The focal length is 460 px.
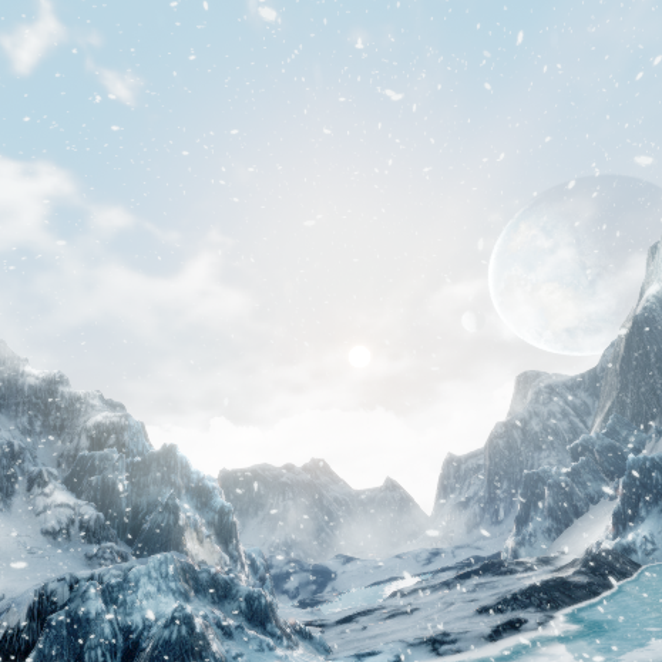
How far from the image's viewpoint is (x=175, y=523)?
31.1 metres

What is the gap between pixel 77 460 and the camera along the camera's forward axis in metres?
35.2

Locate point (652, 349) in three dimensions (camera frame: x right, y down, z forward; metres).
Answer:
(37.21, 2.20, 50.78)

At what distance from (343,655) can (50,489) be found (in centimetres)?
2336

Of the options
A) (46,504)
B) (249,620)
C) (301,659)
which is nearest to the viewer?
(301,659)

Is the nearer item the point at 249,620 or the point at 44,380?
the point at 249,620

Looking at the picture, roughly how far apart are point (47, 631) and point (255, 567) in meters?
23.9

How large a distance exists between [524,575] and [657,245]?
57124 millimetres

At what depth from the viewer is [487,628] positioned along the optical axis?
1678 cm

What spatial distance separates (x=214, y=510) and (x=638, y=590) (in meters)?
28.6

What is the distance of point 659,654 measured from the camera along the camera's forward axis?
1176cm

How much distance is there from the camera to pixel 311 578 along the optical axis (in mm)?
61126

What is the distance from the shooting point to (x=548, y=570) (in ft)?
88.7

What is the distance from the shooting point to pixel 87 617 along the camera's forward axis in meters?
15.5

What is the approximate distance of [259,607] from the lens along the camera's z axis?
18.5 meters

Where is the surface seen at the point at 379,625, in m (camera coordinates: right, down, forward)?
(2.53, 15.07, 22.97)

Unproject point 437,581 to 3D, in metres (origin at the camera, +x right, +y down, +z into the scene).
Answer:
(7.81, 18.18, 32.41)

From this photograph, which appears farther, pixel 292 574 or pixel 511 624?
pixel 292 574

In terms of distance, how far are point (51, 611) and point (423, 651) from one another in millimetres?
13105

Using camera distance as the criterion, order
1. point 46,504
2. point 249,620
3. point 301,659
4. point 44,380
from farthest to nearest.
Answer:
point 44,380
point 46,504
point 249,620
point 301,659

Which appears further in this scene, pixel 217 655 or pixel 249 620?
pixel 249 620

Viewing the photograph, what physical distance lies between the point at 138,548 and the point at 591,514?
117ft

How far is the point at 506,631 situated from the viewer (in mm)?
16321
